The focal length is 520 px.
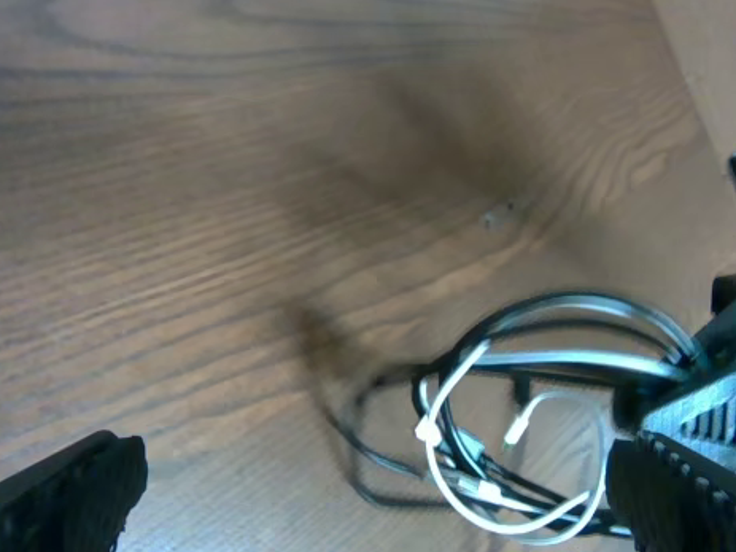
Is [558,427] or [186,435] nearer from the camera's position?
[186,435]

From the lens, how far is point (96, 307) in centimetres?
25.9

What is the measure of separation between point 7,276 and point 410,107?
29.7 centimetres

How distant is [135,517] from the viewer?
0.818 ft

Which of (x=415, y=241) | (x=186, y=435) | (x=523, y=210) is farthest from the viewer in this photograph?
(x=523, y=210)

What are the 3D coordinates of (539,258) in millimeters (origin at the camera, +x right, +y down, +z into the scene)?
(156, -16, 465)

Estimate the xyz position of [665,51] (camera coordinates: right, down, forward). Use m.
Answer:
(0.426, -0.321, 0.726)

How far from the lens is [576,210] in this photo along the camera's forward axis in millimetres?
514

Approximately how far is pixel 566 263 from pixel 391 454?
0.865ft

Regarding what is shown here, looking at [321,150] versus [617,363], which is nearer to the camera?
[617,363]

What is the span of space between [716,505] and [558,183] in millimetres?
473

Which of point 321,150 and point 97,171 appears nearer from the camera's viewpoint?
point 97,171

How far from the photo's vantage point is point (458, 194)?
42.2 cm

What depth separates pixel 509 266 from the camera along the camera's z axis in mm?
439

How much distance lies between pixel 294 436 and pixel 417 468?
0.094 meters

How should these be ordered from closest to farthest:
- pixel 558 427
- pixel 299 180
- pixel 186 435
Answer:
pixel 186 435 < pixel 299 180 < pixel 558 427

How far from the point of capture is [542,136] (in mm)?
508

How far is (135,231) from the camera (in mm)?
277

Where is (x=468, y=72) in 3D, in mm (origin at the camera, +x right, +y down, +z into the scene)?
(90, -183, 463)

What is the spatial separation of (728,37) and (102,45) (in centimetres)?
78.0

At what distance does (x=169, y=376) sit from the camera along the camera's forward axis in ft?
0.889

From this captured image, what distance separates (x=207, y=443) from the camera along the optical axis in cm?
27.4

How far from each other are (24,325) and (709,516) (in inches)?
10.56
